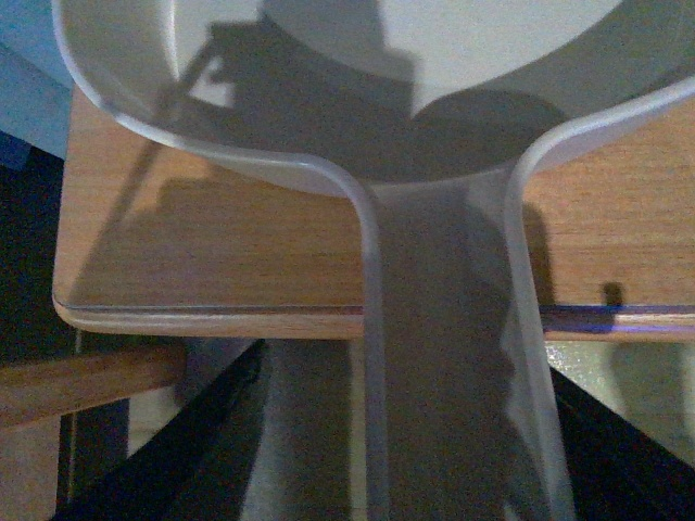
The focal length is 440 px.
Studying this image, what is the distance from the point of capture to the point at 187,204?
167 mm

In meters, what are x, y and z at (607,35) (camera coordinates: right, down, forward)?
(0.092, -0.082, 0.151)

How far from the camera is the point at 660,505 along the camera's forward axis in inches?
2.41

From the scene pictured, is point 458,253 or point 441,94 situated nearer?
point 458,253

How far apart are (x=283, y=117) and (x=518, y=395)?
133 mm

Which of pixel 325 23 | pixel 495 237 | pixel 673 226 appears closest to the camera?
pixel 495 237

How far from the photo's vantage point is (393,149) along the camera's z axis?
15.8 centimetres

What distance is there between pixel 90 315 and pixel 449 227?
0.484 ft

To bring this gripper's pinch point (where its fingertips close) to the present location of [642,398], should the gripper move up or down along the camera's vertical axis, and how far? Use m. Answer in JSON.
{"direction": "down", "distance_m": 0.164}

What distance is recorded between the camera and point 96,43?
0.132 metres

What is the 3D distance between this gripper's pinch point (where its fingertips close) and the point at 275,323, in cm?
6.4

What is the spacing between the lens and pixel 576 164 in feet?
0.478

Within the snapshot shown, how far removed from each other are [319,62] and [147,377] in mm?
556

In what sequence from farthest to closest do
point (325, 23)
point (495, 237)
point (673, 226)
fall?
point (325, 23), point (673, 226), point (495, 237)

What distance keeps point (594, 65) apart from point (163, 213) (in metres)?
0.167

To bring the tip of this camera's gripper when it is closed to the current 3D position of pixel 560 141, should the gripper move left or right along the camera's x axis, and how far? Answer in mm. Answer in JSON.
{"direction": "right", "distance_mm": 32}

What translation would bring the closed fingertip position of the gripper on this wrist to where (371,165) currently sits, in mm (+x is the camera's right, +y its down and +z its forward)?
(0, -58, 56)

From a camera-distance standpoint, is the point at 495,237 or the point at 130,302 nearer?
the point at 495,237

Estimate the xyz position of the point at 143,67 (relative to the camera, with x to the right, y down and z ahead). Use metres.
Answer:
(-0.074, -0.073, 0.157)

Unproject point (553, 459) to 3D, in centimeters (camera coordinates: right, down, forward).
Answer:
(3.5, 3.2, 7.2)

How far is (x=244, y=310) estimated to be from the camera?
15.8 cm

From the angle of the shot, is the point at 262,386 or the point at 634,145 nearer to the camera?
the point at 262,386

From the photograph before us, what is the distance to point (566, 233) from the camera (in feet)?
0.466

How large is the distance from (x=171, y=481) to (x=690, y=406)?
2.429ft

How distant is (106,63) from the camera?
0.438ft

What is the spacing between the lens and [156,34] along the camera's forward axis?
0.553 feet

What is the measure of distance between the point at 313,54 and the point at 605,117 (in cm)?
12.2
